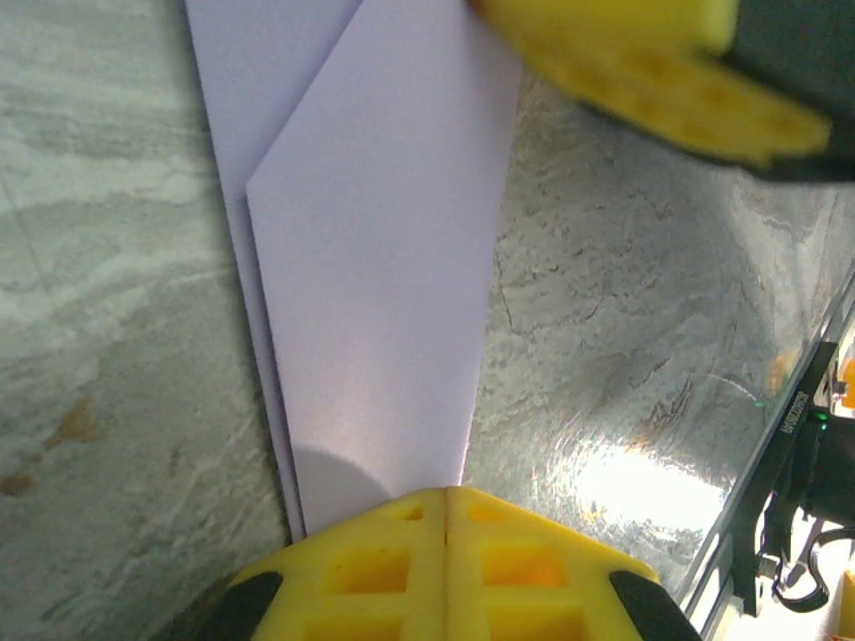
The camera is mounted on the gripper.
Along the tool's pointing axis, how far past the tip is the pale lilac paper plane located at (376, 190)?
10 mm

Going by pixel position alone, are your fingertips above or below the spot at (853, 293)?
below

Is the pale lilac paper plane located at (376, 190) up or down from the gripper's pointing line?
up

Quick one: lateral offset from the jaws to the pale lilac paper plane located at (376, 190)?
10 mm left

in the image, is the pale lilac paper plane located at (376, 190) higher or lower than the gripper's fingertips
higher

